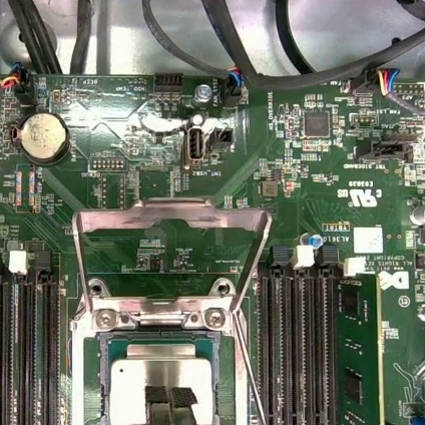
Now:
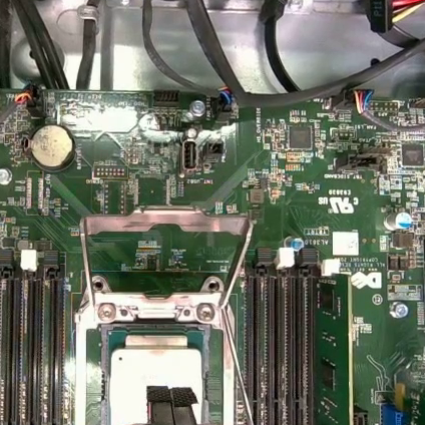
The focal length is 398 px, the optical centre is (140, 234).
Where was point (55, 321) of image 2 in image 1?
[49, 329]
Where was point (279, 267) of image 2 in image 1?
[296, 266]
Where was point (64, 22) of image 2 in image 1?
[57, 3]
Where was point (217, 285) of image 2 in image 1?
[227, 287]
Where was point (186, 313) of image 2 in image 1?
[194, 319]
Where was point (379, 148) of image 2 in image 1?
[404, 135]
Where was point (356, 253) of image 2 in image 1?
[380, 250]
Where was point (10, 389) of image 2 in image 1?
[0, 405]
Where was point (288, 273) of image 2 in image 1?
[306, 273]
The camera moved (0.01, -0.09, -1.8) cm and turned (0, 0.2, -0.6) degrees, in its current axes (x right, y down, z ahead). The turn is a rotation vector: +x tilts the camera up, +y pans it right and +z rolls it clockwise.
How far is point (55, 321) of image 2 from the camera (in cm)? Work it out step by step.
Same point in image 1: (49, 329)
Lens distortion: small
Without the rotation = (49, 329) rotated by (0, -0.2, 0.6) degrees = (47, 328)
Disparity in x = 47 - 55 = -8 px, too small to triangulate
Depth by eye: about 18.8 cm
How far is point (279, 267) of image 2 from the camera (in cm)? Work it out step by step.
Same point in image 1: (296, 266)
Lens distortion: small
Without the rotation = (296, 266) rotated by (0, -0.2, 0.6) degrees = (294, 268)
Disparity in x = 294 - 279 = 15 px
Pixels from centre = 294 - 140 = 154 px
Depth = (focal length * move right - pixels from centre * move ahead) / disparity = (398 * 0.01 - 154 * (-1.8)) / 15 = (3.98 - (-277.2)) / 15 = 281.18 / 15 = 18.7 cm
